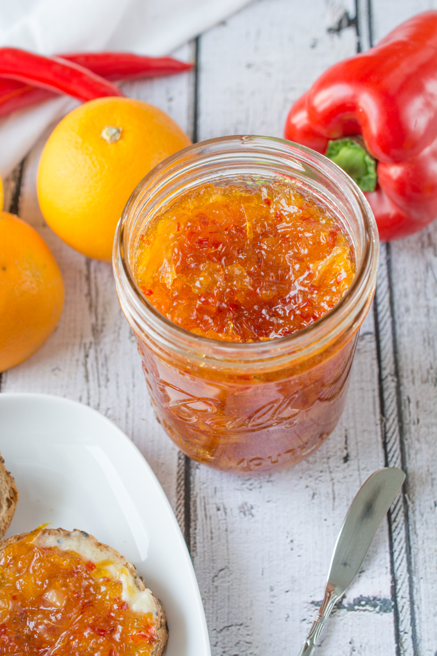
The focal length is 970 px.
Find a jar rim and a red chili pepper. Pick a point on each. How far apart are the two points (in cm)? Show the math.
Jar rim: at (252, 348), depth ≈ 29.9 cm
Red chili pepper: at (126, 64), depth ≈ 46.0 cm
Difference in the image plane ≈ 14.2 cm
Depth difference = 46.0 - 29.9 = 16.1 cm
Total distance = sqrt(difference in the image plane^2 + depth difference^2) = sqrt(14.2^2 + 16.1^2) = 21.5 cm
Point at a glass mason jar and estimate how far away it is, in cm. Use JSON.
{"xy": [247, 375], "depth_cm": 31.0}
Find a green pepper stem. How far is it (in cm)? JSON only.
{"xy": [354, 162], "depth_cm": 41.8}
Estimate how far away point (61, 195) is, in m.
0.400
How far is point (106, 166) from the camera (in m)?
0.391
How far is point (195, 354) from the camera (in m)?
0.309
